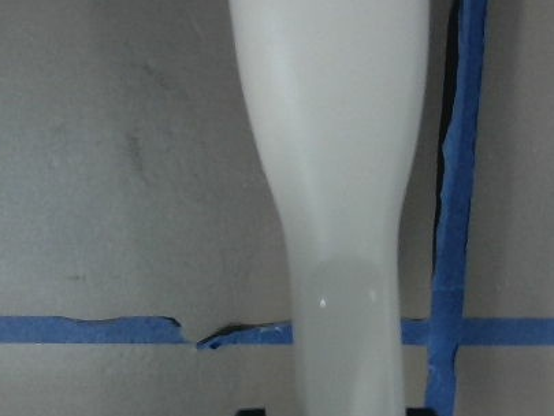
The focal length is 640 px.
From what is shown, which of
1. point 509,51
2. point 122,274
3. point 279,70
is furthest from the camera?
point 122,274

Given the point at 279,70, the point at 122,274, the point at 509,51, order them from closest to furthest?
the point at 279,70
the point at 509,51
the point at 122,274

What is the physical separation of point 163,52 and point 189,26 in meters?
0.010

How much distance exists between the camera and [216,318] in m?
0.201

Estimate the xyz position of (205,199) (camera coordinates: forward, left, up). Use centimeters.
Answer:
(18.8, 2.1, 0.3)

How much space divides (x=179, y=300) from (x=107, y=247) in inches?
1.09

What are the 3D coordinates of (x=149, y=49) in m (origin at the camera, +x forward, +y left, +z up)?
(0.174, 0.035, 0.043)

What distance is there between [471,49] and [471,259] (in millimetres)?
61

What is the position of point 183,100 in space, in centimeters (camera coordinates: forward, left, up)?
(17.9, 2.6, 3.0)

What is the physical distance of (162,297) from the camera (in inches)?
7.87

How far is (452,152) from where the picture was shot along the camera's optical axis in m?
0.179

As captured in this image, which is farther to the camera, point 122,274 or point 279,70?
point 122,274

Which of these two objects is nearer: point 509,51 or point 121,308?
point 509,51

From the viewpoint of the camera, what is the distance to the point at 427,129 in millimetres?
177

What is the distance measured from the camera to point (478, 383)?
20.4 cm

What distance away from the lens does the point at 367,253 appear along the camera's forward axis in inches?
5.13

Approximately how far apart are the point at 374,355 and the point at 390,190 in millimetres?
34

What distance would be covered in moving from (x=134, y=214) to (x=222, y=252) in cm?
2.9

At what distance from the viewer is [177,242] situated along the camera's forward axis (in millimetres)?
193

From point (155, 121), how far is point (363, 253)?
8.1cm

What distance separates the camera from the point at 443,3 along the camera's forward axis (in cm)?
16.5

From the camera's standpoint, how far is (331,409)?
0.132 meters

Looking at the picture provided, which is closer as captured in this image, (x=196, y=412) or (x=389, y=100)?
(x=389, y=100)
